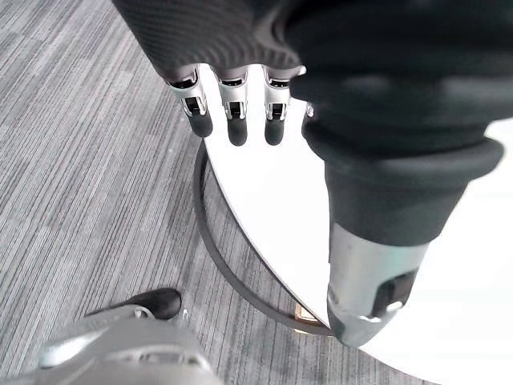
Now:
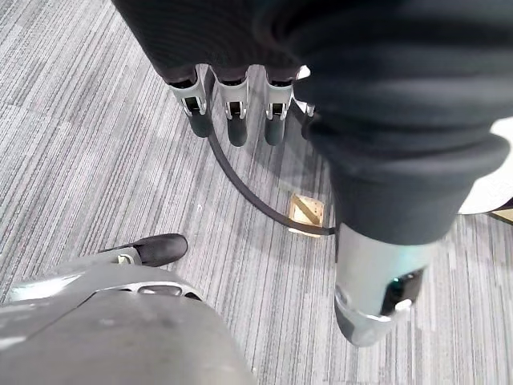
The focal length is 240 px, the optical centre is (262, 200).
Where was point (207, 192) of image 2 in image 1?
[195, 294]
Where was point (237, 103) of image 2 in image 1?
on the gripper
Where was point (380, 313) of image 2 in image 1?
on the gripper
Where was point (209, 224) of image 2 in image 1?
[198, 335]
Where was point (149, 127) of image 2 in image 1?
[132, 223]
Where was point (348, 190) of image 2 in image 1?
on the gripper
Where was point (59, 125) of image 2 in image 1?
[35, 235]
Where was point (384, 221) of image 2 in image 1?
on the gripper
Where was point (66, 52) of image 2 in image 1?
[49, 151]
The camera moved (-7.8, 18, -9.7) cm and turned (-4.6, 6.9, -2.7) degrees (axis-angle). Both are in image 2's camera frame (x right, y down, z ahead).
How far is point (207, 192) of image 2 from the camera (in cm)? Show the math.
Same point in image 1: (195, 294)
Lens distortion: small
With the camera's turn undone = (195, 294) rotated by (4.6, -6.9, 2.7) degrees = (161, 272)
Disparity in y = 272 - 192 = 80 px
Pixels from centre = 272 - 200 = 72 px
Depth = (focal length * move down - pixels from centre * move ahead) / disparity = (240 * 18 - 72 * (-9.7)) / 80 = (4320 - (-698.4)) / 80 = 5018.4 / 80 = 62.7 cm
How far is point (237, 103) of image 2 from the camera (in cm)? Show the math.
Same point in image 1: it moves with the camera, so can't triangulate
Depth ≈ 17.9 cm
